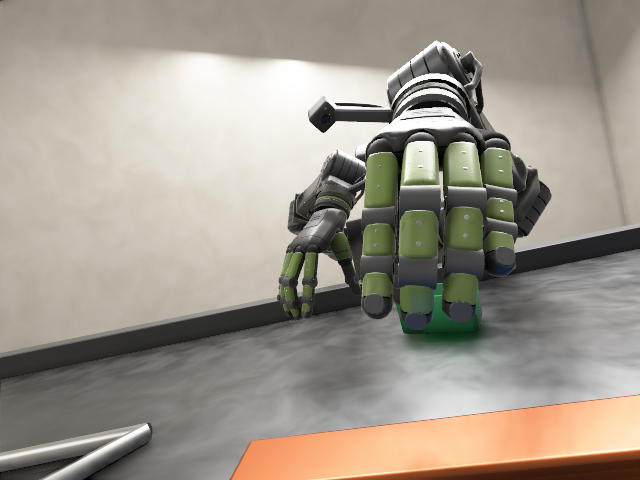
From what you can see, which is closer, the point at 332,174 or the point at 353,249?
the point at 332,174

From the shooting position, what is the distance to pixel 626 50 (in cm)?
272.3

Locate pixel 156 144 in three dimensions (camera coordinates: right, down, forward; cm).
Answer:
(-151.5, -88.5, 300.1)

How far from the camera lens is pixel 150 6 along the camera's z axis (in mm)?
3006

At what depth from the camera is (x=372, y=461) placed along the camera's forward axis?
0.611ft

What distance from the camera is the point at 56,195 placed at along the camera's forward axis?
2.993 m

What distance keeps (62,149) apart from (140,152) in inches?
28.31

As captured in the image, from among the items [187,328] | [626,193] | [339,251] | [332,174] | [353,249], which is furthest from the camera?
[626,193]

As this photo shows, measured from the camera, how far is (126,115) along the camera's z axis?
3000 mm

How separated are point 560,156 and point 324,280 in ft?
8.174

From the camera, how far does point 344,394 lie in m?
0.309

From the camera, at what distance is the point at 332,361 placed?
398mm

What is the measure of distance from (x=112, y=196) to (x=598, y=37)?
4.672m

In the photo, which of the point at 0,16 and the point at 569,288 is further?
the point at 0,16

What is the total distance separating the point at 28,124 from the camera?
2.994 meters

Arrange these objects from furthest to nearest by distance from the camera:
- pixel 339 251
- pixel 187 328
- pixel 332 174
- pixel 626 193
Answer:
pixel 626 193
pixel 187 328
pixel 332 174
pixel 339 251

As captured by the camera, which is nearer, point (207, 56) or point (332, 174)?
point (332, 174)

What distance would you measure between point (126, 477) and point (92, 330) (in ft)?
11.249

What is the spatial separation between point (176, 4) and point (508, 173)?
3.847 metres

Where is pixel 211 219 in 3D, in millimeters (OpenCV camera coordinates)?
(-1006, -190, 3002)

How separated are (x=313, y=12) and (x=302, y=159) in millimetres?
1375

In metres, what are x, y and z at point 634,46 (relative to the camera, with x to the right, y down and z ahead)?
(2.579, -1.587, 2.656)

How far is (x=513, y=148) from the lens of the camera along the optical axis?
302.5 centimetres
